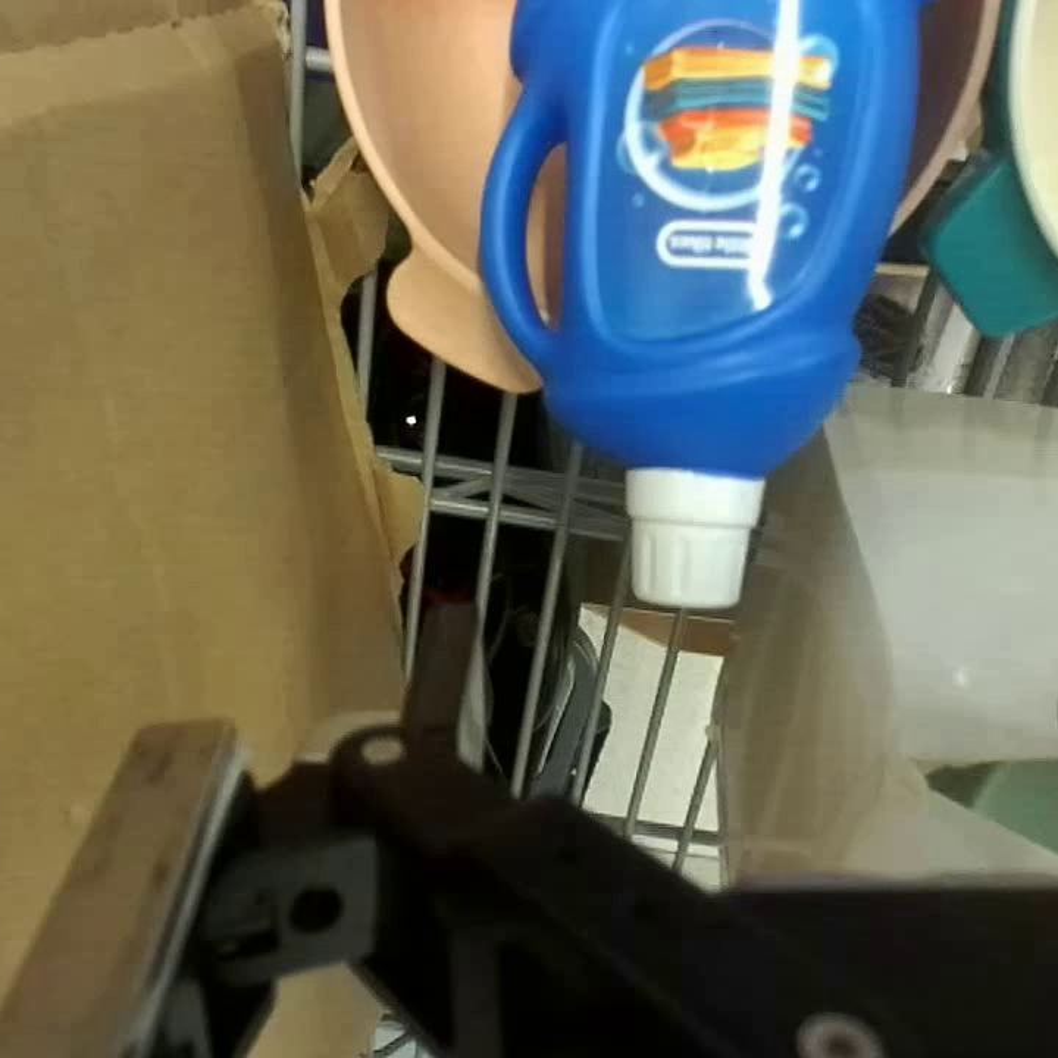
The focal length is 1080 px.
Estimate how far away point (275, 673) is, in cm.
24.6
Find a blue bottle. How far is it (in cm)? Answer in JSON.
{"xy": [722, 105], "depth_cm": 17.4}
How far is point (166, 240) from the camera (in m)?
0.192
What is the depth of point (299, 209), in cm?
25.4
